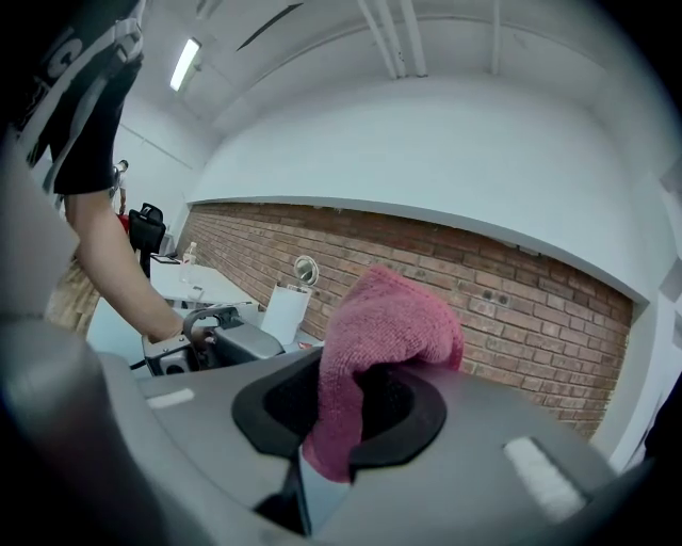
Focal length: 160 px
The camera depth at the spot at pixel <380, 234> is 73.6 cm.
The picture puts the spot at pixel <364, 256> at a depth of 74.4 cm.
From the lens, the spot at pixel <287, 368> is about 6.9 cm away.
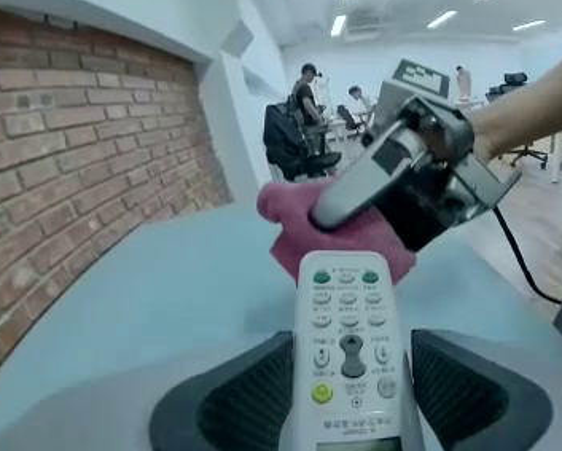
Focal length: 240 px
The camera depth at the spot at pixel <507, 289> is 16.6 cm.
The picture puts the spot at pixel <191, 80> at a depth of 130.9 cm.
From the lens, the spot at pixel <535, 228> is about 109.2 cm away.
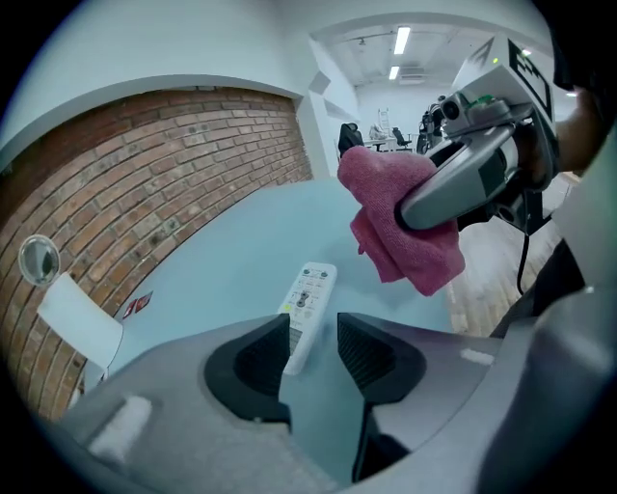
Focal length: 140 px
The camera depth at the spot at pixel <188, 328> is 17.0 cm.
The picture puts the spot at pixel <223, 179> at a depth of 65.9 cm.
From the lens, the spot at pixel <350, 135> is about 198.4 cm away.
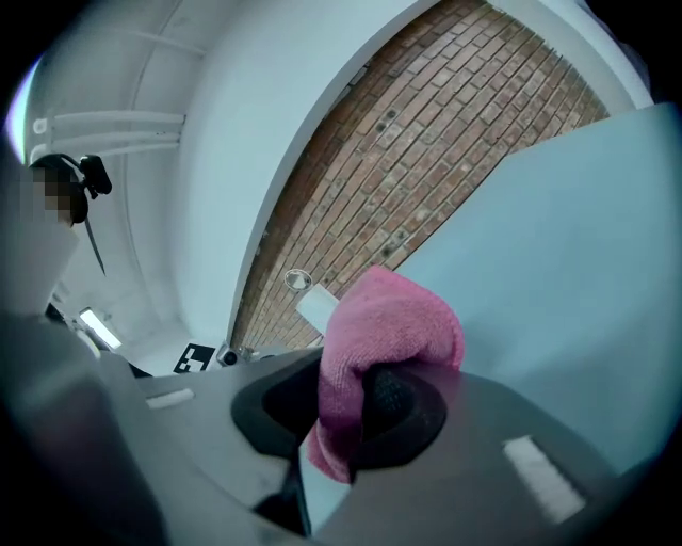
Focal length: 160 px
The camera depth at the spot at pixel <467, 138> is 40.9 cm.
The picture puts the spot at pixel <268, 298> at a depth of 113.0 cm.
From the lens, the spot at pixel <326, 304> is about 65.4 cm away.
